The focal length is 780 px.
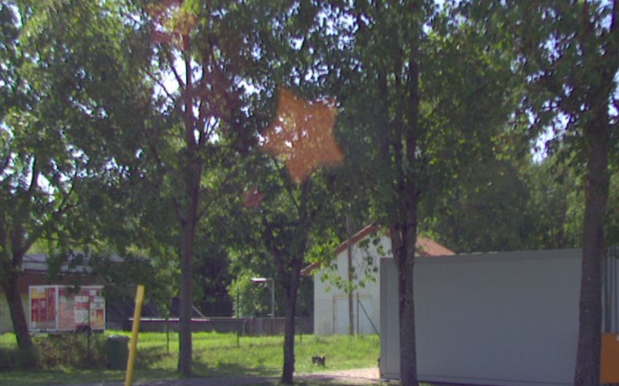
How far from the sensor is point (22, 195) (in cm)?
2192

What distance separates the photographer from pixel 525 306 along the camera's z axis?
54.9 ft

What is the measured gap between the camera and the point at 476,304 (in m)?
17.4

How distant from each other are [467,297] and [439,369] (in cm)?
176

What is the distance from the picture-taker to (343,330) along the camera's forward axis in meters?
35.8

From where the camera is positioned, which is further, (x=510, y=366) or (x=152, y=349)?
(x=152, y=349)

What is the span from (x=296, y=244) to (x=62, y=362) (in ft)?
38.3

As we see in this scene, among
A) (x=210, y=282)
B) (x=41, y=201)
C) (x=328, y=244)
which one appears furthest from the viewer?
(x=210, y=282)

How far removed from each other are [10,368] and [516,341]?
15.4 metres

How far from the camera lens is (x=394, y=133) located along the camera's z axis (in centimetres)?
1339

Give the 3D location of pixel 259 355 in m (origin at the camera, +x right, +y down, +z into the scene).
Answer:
(-1.75, 5.59, 26.97)

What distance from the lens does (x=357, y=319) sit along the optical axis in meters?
35.5

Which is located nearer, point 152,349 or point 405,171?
point 405,171

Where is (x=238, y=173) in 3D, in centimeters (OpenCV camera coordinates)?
(-160, -39, 1769)

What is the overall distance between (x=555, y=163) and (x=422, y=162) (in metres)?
2.46

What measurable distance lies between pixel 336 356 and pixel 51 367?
32.6ft

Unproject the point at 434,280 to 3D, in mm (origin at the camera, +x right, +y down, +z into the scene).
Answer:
(2914, 2005, 18133)

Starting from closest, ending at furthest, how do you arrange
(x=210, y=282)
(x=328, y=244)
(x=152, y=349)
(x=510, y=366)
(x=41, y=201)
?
(x=510, y=366) < (x=328, y=244) < (x=41, y=201) < (x=152, y=349) < (x=210, y=282)

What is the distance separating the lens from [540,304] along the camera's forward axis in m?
16.6

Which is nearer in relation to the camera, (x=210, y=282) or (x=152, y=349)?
(x=152, y=349)

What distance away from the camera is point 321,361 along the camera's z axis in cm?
2719

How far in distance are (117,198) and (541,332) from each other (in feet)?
31.2

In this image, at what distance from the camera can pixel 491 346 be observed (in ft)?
56.0
